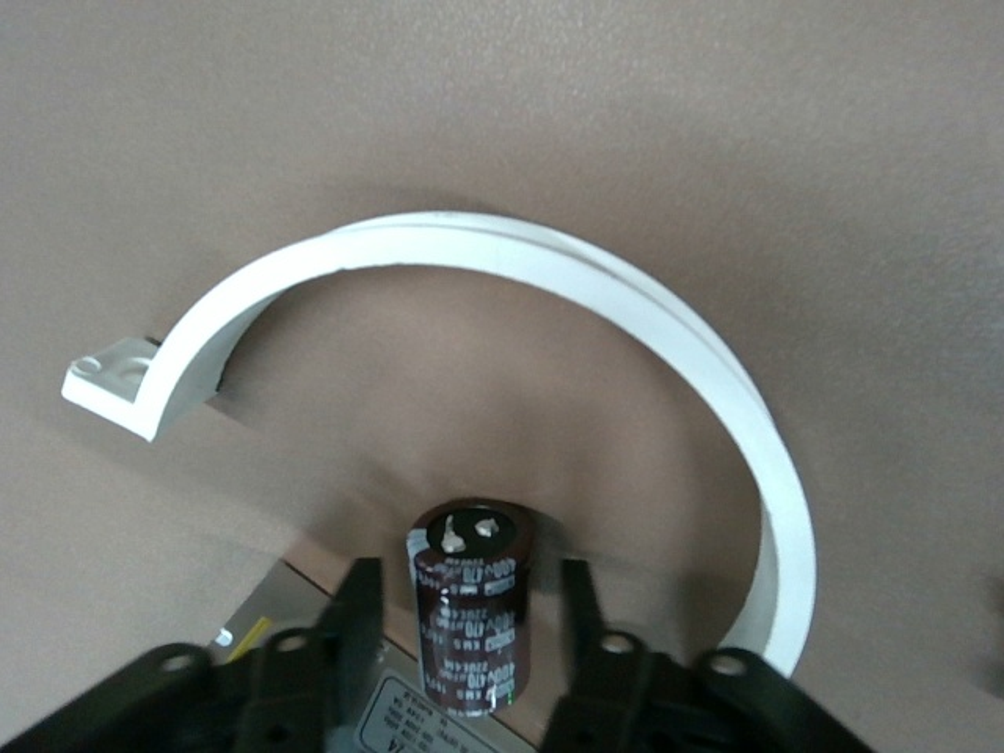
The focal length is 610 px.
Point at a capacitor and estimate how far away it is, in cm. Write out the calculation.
Position in the image: (468, 545)
Opposite edges: (470, 499), (470, 714)
Span in the image = 714 - 499 = 215 px
Physical span ~ 5.2 cm
Depth = focal length * physical span / span in the image = 610 * 5.2 / 215 = 14.8 cm
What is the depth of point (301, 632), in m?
0.119
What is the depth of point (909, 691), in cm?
15.5
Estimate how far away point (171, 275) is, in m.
0.152
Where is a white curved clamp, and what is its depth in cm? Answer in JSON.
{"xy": [141, 385], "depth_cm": 13.7}
